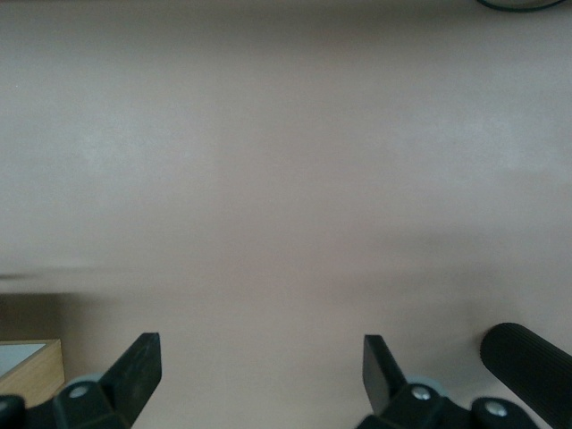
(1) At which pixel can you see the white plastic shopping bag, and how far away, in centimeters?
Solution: I can't answer that: there isn't a white plastic shopping bag in the photo.
